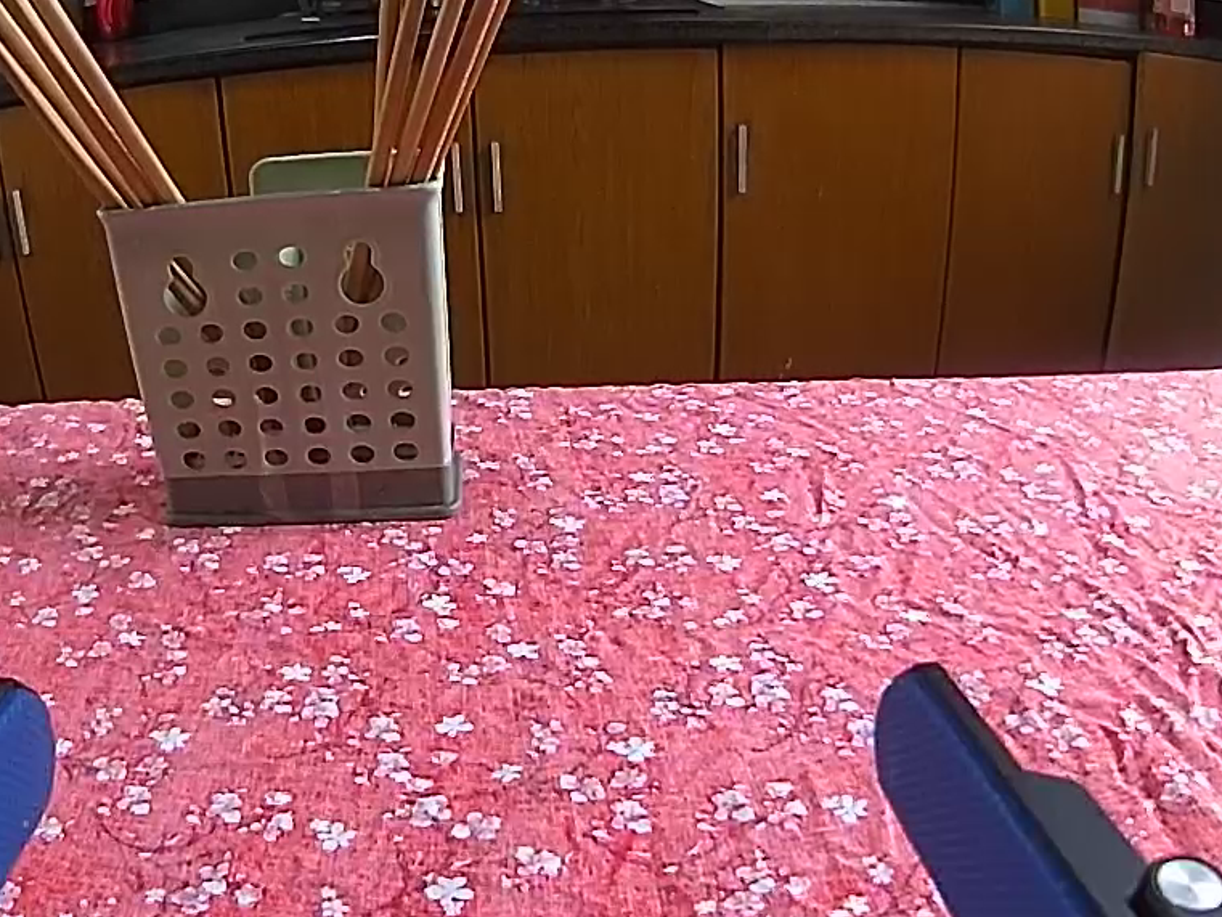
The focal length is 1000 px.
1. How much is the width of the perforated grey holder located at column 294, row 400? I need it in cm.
12.5 cm.
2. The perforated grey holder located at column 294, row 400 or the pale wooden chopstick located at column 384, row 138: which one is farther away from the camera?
The perforated grey holder.
